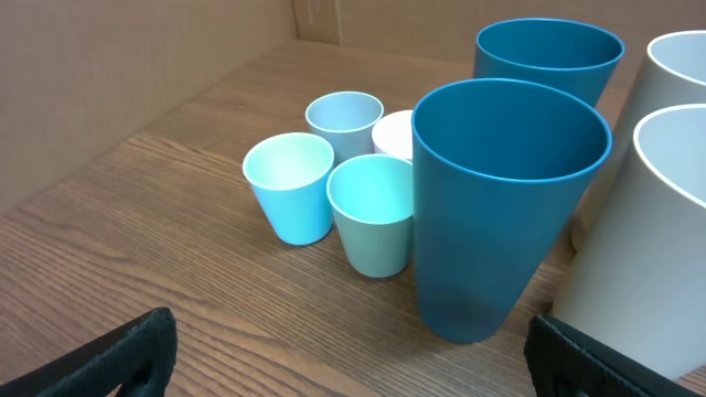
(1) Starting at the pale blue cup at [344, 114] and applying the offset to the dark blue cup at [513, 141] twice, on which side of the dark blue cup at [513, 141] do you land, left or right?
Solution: right
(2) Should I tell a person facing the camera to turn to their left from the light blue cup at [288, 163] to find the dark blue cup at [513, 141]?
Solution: yes
